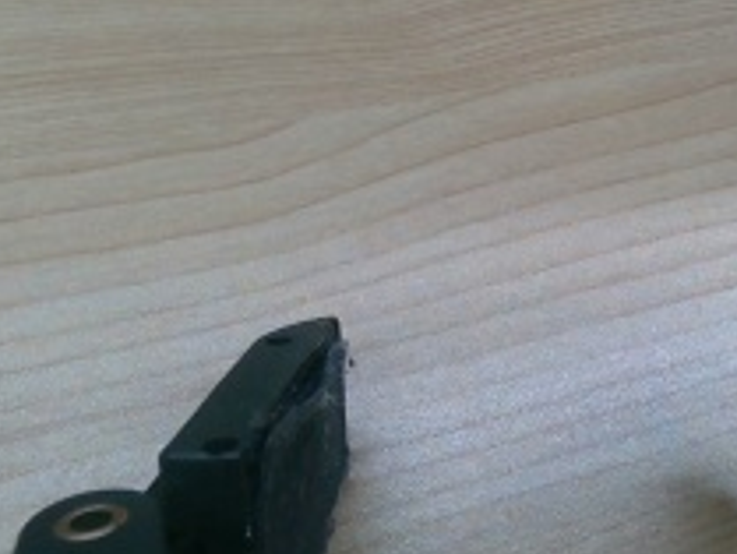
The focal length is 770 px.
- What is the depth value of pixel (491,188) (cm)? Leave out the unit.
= 13.8
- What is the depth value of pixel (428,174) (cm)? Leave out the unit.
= 14.0
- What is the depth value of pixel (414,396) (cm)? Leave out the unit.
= 11.5
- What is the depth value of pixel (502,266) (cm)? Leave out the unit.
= 12.8
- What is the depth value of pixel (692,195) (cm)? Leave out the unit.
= 13.6
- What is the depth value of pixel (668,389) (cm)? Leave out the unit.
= 11.3
